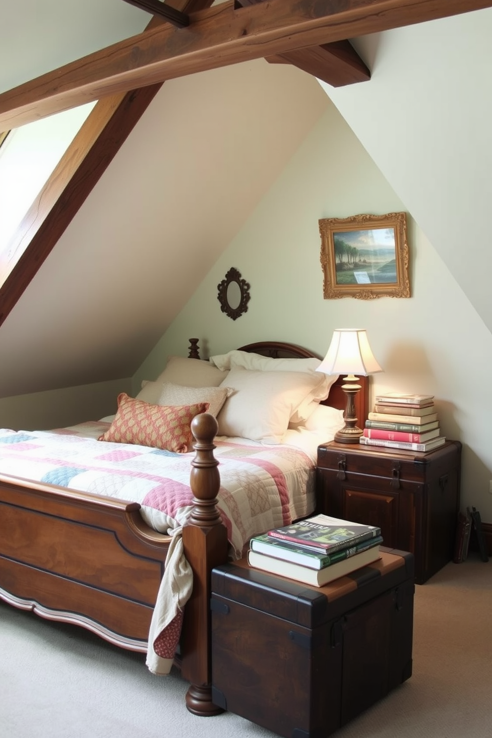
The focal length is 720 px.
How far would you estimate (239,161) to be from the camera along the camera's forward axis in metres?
4.12

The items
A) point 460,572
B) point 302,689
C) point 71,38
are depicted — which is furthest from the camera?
point 460,572

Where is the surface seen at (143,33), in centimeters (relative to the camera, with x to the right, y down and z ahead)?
(-36, -117, 251)

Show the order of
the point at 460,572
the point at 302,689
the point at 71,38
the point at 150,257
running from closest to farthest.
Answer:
the point at 302,689 → the point at 71,38 → the point at 460,572 → the point at 150,257

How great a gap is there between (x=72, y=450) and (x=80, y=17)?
1.86 m

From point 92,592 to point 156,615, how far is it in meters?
0.42

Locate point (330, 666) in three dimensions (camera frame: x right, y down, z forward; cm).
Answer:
(26, 92, 221)

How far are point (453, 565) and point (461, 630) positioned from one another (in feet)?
2.37

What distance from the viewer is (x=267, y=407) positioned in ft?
12.4

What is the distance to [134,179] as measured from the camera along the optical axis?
3.67 meters

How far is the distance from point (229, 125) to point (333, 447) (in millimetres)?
1796

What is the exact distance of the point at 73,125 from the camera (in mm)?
3625

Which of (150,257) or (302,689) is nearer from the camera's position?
(302,689)

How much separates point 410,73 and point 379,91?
6.5 inches

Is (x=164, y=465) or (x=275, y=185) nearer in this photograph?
(x=164, y=465)

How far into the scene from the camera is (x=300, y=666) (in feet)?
7.07

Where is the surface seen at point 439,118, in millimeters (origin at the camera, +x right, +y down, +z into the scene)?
(652, -844, 2414)

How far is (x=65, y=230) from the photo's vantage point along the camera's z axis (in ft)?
11.8

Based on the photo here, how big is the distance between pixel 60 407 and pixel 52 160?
1877 mm

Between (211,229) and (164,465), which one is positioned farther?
(211,229)

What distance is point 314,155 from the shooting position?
4.25 m

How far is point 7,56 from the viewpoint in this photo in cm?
301

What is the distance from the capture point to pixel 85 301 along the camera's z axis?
421cm
